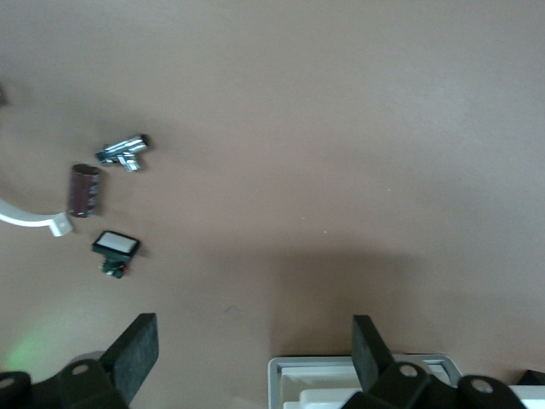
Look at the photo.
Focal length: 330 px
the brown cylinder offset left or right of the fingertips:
Left: 21.5 cm
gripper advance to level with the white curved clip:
25.3 cm
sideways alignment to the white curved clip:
Left: 32.3 cm
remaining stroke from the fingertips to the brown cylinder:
22.8 cm
